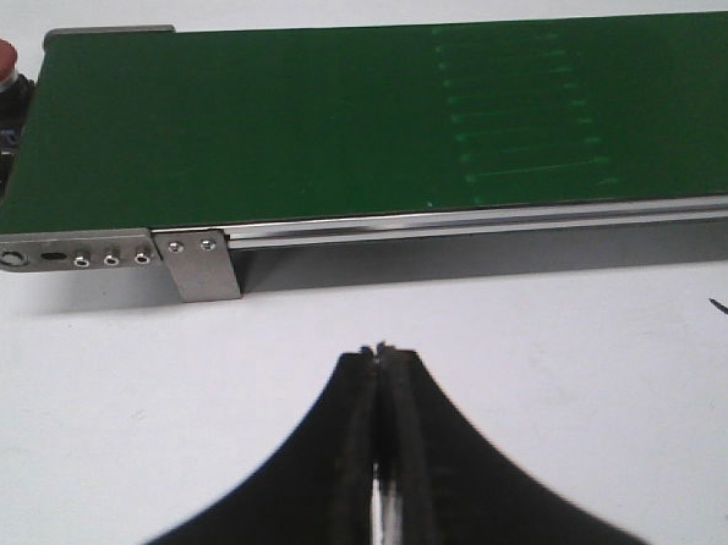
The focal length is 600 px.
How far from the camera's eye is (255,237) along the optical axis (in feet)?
1.014

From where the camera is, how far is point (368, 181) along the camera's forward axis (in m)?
0.316

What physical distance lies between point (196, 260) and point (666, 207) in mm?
250

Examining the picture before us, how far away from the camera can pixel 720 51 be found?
1.215 ft

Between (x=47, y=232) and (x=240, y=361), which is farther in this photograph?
(x=240, y=361)

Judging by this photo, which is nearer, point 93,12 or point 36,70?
point 36,70

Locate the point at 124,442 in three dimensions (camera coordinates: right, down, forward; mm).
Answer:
(-122, 87, 312)

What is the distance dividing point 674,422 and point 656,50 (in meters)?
0.225

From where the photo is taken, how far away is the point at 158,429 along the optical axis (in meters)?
0.316

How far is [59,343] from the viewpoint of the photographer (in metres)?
0.339

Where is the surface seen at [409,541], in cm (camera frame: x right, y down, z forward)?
(0.5, 3.1, 7.1)

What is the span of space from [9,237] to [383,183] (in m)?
0.183

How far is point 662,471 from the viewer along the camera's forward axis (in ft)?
1.022

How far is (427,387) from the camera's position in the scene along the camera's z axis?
0.102 meters

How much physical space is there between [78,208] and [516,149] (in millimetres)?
231

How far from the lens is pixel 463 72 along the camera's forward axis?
0.360 metres

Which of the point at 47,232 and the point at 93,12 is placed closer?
the point at 47,232

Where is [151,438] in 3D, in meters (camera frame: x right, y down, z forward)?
(-0.109, 0.085, 0.314)

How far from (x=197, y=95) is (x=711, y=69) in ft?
1.015

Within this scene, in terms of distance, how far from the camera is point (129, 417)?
31.9 cm

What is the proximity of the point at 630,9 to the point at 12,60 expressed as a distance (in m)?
0.468

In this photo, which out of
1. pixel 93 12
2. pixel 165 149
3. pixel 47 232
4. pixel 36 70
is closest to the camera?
pixel 47 232

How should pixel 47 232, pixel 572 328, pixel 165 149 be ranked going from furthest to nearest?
pixel 572 328
pixel 165 149
pixel 47 232
